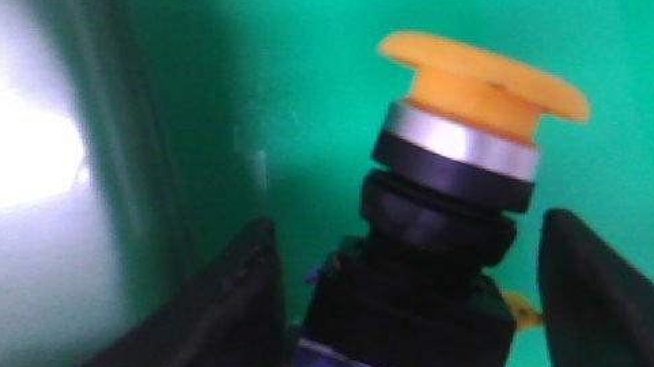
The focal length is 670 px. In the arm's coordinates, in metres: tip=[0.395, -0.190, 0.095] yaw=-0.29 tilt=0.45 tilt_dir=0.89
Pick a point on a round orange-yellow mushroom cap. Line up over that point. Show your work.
Round orange-yellow mushroom cap: at (482, 91)
Spot straight below the gripper: (423, 268)
Offset right in the picture ≈ 0.008 m
Offset up in the picture ≈ 0.029 m
Picture right, in the arm's axes = (cos(yaw), sin(yaw)) = (cos(-0.29), sin(-0.29)) = (0.958, -0.286)
Picture up, in the arm's axes = (-sin(yaw), cos(yaw)) = (0.286, 0.958)
Move = offset right × picture right + offset up × picture up = 0.008 × (0.958, -0.286) + 0.029 × (0.286, 0.958) = (0.016, 0.025) m
New position = tip + move = (0.395, -0.190) + (0.016, 0.025) = (0.411, -0.165) m
Length of the move = √(0.016² + 0.025²) = 0.030 m
Lined up already (within 0.02 m)? 0.030 ≥ 0.02, so no
